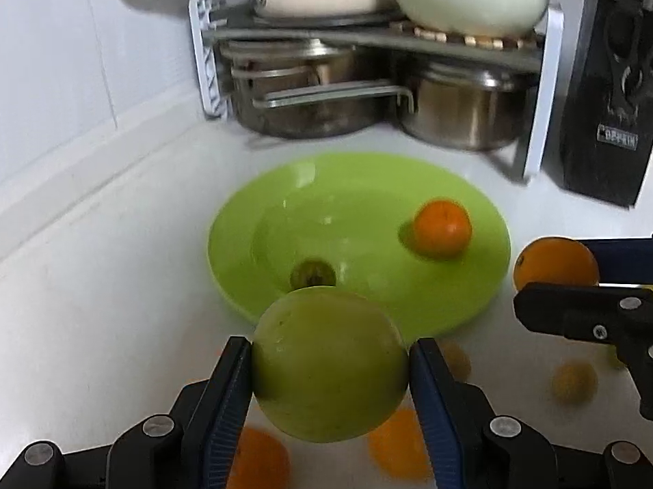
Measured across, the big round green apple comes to 4.3 centimetres.
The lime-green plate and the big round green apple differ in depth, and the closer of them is the big round green apple.
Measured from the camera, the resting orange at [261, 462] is 16.1 centimetres away.
